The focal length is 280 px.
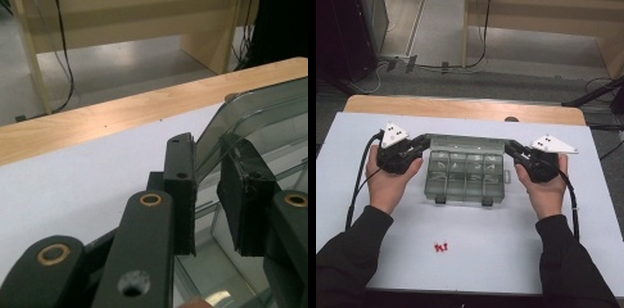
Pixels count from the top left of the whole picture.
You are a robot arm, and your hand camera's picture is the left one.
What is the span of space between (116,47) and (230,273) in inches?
91.63

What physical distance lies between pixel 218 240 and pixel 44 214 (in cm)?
14.6

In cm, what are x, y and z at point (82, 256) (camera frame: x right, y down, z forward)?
(-1.6, 2.3, 6.3)

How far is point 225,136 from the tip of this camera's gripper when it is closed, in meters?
0.026

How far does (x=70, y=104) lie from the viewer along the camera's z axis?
5.467 ft

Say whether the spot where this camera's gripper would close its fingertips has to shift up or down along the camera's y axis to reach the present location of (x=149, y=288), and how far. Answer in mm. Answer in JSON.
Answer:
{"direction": "down", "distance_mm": 17}

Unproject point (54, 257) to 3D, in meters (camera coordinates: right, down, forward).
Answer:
(-0.021, 0.023, 0.063)

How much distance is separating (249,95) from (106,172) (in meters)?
0.211

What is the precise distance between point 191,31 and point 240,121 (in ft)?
5.703

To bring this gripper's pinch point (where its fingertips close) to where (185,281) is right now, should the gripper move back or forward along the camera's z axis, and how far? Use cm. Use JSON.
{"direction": "forward", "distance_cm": 4.8}

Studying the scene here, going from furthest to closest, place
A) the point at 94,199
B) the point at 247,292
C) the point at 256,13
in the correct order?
1. the point at 256,13
2. the point at 94,199
3. the point at 247,292

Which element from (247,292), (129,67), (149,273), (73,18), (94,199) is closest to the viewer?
(149,273)

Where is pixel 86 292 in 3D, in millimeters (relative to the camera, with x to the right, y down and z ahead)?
(-15, 31, 63)

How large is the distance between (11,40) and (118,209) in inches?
105.05

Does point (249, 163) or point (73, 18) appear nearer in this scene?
point (249, 163)

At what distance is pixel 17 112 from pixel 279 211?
178.7 centimetres

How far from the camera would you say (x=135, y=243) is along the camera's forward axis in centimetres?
6.1

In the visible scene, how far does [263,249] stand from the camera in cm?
8.3

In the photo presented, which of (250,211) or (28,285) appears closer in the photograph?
(28,285)

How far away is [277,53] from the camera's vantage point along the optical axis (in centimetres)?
128.1

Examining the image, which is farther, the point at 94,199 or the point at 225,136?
the point at 94,199

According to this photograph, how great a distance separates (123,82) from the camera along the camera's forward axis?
1.870 m

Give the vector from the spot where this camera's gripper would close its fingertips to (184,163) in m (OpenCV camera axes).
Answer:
(-0.010, -0.004, -0.021)

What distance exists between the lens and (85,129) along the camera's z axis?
368 millimetres

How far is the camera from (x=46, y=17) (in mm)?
1280

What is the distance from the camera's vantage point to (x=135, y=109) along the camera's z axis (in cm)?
40.4

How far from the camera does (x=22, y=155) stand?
0.330 metres
